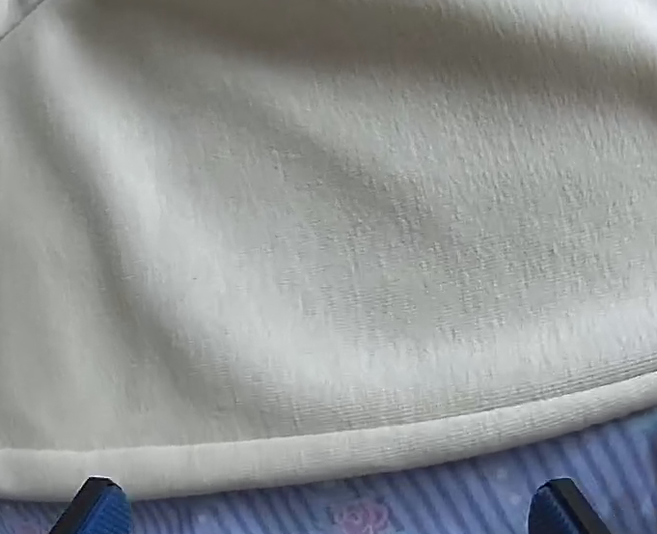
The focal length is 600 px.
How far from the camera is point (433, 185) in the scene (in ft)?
0.56

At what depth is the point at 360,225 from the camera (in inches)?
6.94

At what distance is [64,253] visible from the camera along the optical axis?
0.22m

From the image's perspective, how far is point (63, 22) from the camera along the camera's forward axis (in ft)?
0.73

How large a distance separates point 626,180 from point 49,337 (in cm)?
21.1

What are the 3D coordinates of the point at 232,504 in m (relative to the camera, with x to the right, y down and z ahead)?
(-0.033, 0.080, 0.188)

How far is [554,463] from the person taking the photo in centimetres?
15.9

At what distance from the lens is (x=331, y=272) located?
17.8 centimetres

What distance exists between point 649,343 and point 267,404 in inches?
4.52

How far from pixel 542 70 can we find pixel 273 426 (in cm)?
13.3

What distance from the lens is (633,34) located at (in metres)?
0.15

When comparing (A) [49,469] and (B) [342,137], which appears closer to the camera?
(B) [342,137]

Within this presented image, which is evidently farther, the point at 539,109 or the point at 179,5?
the point at 179,5

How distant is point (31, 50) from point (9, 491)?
0.638 ft

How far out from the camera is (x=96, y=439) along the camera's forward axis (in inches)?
7.93

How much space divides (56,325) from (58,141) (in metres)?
0.08

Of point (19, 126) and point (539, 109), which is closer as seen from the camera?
point (539, 109)

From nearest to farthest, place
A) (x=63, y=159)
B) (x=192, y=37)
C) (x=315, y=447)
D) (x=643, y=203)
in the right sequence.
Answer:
(x=643, y=203)
(x=315, y=447)
(x=192, y=37)
(x=63, y=159)

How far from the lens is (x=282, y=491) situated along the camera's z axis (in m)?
0.18

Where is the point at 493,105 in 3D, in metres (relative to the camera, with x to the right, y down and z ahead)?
(0.047, -0.047, 0.161)

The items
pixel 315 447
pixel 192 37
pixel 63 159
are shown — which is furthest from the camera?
pixel 63 159

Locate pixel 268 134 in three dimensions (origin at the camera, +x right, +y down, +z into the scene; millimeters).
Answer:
(-19, -43, 190)

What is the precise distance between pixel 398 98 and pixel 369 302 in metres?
0.06
